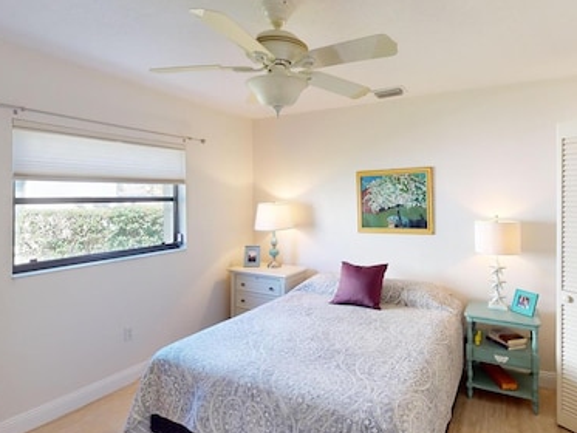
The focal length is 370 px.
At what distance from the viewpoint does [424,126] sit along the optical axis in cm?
333

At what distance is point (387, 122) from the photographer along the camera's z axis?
3.52 m

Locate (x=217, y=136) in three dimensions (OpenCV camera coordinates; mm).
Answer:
(-703, -806, 3987)

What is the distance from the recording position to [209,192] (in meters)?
3.90

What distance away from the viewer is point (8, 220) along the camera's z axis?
256 cm

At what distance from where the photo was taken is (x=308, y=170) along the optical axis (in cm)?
403

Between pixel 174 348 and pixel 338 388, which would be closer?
pixel 338 388

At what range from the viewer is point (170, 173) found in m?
3.57

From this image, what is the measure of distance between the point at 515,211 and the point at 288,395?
239cm

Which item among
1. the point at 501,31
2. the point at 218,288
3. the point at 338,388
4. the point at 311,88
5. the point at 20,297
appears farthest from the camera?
the point at 218,288

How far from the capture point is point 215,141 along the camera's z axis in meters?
3.97

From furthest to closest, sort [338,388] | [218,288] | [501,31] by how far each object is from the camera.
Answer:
[218,288] → [501,31] → [338,388]

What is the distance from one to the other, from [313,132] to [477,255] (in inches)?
80.5

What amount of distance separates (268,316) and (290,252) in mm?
1474

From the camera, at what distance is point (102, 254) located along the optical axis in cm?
316

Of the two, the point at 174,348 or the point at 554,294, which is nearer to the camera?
the point at 174,348

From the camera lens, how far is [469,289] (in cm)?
309

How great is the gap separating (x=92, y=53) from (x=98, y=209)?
1172 mm

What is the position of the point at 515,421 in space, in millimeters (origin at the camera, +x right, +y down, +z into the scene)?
(1568, 1410, 2339)

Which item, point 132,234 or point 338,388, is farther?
point 132,234

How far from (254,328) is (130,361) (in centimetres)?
138

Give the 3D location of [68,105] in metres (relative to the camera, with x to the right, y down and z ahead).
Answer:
(-1.52, -0.76, 2.84)

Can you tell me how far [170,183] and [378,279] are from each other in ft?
6.74
